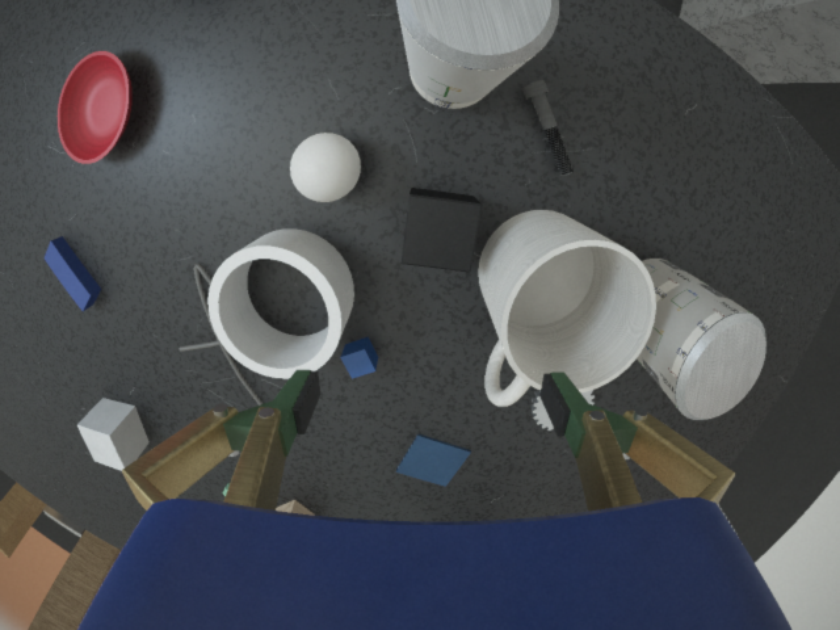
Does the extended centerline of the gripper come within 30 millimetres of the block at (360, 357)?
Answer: no
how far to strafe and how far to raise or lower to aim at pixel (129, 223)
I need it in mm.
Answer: left: 243 millimetres, then up: 47 millimetres
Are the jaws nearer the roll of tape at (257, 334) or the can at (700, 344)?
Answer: the can
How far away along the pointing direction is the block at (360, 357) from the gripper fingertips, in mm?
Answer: about 130 millimetres
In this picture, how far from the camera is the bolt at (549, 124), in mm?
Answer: about 213 millimetres
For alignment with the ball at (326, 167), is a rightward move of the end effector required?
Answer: no
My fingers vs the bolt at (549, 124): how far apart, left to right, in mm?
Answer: right: 76 millimetres
